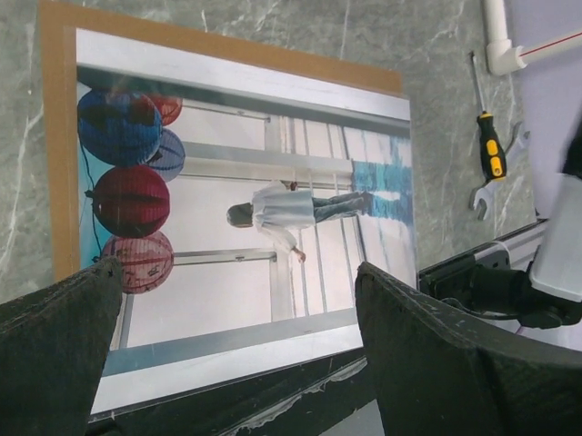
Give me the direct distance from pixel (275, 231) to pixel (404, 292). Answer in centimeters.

29.0

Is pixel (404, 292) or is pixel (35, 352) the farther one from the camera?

pixel (404, 292)

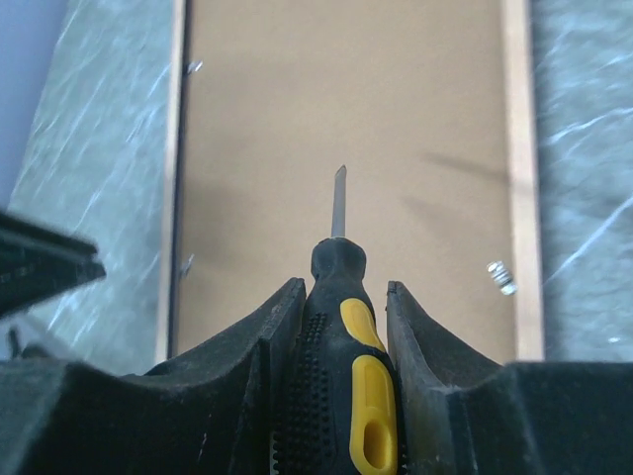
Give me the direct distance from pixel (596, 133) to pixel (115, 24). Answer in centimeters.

54.3

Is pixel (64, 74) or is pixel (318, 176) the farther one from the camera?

pixel (64, 74)

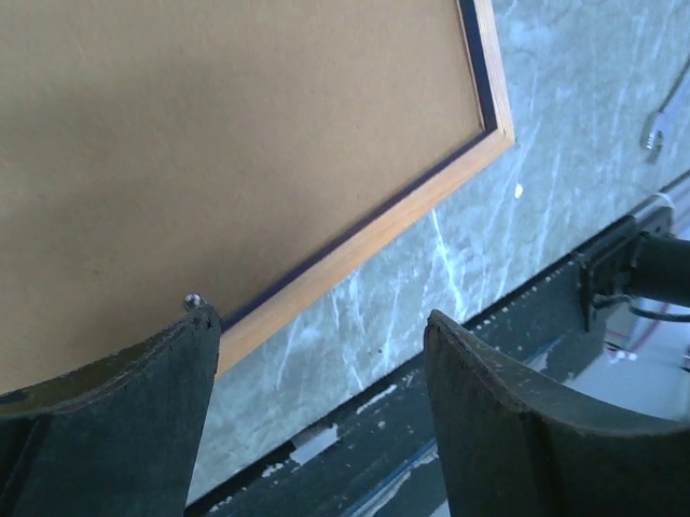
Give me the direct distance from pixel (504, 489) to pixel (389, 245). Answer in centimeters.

18.5

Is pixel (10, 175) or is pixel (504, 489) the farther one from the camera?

pixel (10, 175)

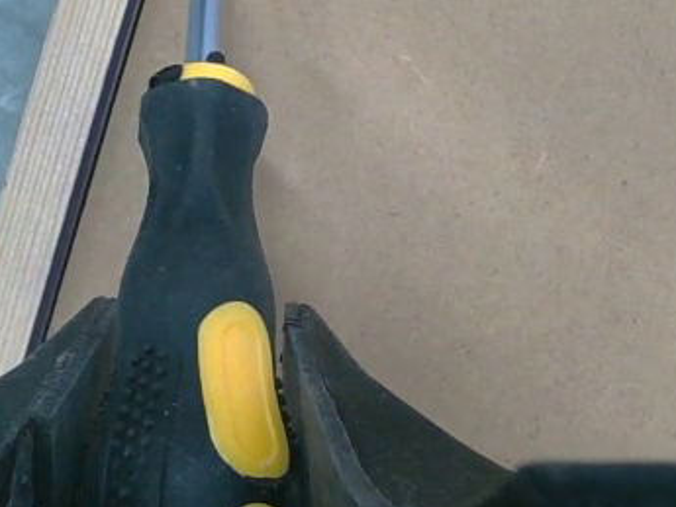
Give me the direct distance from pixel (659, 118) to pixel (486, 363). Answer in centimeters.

6.3

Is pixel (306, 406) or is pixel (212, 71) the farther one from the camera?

pixel (212, 71)

